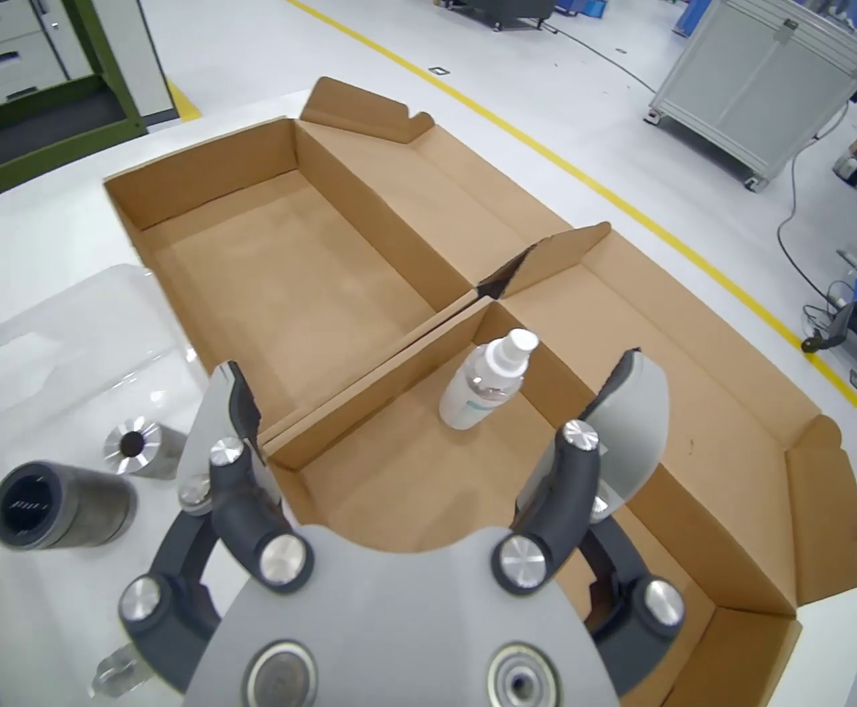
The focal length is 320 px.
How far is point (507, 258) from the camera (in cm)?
34.8
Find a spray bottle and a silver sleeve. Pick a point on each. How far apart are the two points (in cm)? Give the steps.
Spray bottle: pixel (484, 384), depth ≈ 20.1 cm
Silver sleeve: pixel (137, 446), depth ≈ 21.5 cm
Offset in the image plane ≈ 23.6 cm
Depth offset = 21.5 - 20.1 = 1.4 cm
Distance = √(offset in the image plane² + depth offset²) = √(23.6² + 1.4²) = 23.6 cm
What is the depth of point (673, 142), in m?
2.119
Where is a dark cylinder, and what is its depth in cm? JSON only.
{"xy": [63, 511], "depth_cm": 17.5}
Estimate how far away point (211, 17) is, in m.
2.168
